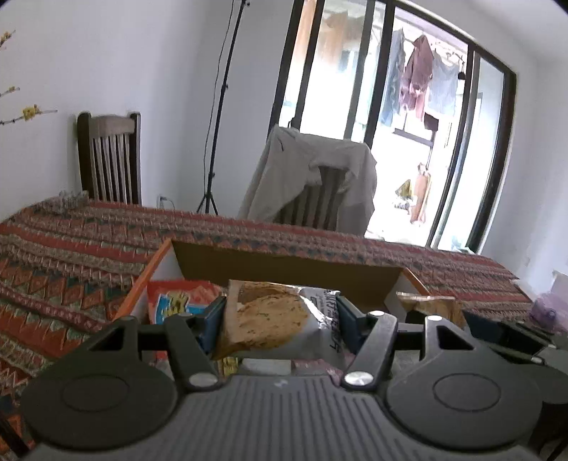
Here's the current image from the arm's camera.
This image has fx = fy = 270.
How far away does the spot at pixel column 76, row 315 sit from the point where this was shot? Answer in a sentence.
The distance from the camera to the spot at pixel column 76, row 315 is 9.0 in.
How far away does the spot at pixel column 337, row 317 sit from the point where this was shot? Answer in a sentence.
The distance from the camera to the spot at pixel column 337, row 317 is 4.9 in.
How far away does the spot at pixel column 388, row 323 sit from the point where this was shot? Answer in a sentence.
The distance from the camera to the spot at pixel column 388, row 323 is 3.6 in.
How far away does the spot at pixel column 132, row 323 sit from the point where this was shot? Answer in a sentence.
The distance from the camera to the spot at pixel column 132, row 323 is 3.2 in.
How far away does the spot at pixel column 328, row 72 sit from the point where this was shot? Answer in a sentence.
The distance from the camera to the spot at pixel column 328, row 72 is 69.2 in.
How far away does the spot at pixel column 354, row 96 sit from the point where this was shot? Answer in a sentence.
The distance from the camera to the spot at pixel column 354, row 96 is 71.3 in.
